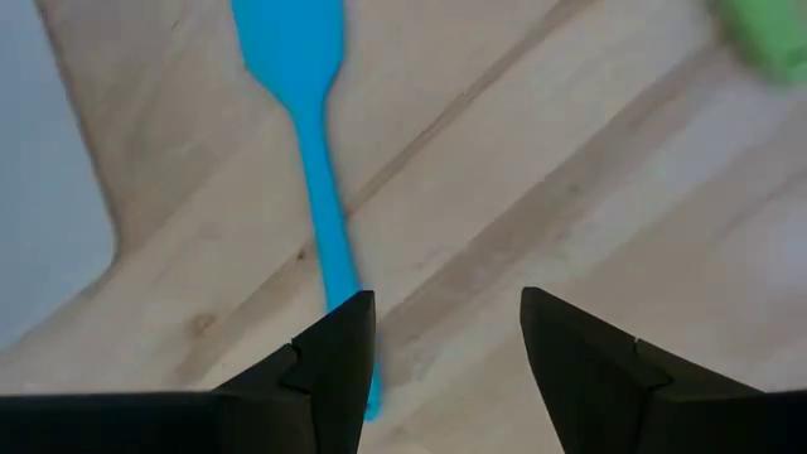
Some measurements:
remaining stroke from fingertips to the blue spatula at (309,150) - 5cm
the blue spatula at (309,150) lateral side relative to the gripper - Left
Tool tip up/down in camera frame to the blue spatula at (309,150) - Up
